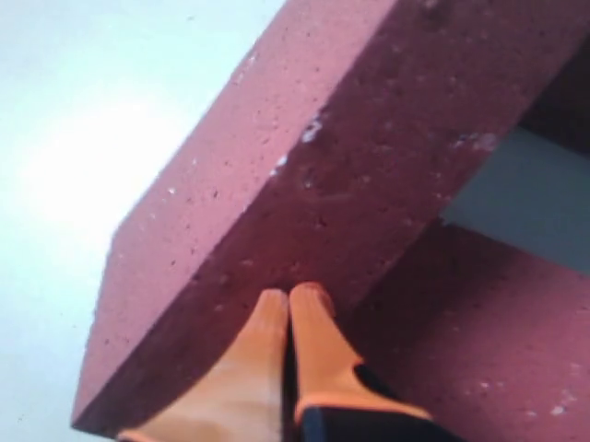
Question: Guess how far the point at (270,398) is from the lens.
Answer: 6.9 cm

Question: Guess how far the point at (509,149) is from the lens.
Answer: 23.9 cm

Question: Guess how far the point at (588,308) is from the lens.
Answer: 13.8 cm

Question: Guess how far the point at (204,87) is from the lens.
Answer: 28.0 cm

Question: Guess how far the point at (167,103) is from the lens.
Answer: 28.2 cm

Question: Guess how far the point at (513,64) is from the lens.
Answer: 10.7 cm

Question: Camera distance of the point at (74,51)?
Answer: 30.6 cm

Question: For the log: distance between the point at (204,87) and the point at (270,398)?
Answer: 23.9 cm

